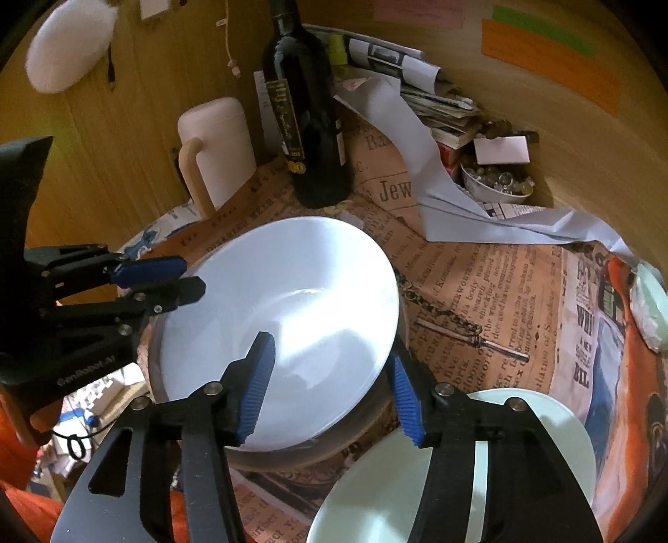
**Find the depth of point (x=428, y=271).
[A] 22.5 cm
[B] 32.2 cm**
A

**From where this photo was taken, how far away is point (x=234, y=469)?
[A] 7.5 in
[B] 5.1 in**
B

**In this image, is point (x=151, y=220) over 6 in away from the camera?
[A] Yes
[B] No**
A

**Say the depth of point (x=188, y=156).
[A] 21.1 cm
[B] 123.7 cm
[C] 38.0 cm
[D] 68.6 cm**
A

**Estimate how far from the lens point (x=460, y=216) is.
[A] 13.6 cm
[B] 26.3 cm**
B

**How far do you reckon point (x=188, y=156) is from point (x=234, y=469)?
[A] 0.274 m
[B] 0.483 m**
A

